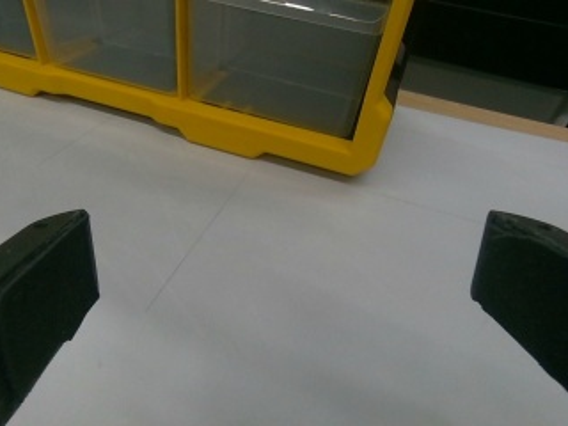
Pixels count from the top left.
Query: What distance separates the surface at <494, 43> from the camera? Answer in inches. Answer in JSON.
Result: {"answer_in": 50.9}
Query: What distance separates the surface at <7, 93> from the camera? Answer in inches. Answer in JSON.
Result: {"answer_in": 11.5}
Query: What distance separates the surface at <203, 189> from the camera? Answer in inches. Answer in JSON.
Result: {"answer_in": 9.1}
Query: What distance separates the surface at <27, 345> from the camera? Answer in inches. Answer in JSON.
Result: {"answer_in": 2.4}
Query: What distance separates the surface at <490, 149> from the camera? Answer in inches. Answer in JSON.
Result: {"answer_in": 12.3}
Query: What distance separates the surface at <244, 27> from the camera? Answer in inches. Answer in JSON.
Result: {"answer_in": 8.8}
